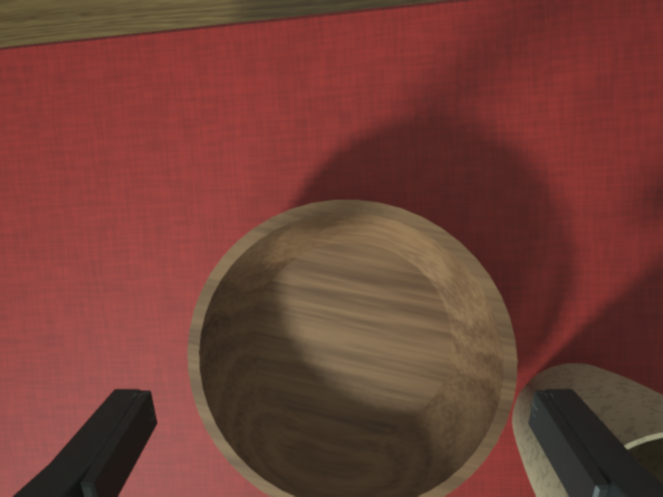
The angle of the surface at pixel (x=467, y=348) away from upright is 31°.
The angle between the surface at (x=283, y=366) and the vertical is 90°.
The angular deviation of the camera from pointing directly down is 8°.
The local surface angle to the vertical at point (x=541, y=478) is 3°.
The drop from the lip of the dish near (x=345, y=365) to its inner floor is 0.024 meters.
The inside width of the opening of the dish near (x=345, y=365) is 0.091 meters.
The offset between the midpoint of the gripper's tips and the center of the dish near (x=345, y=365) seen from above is 0.001 meters.
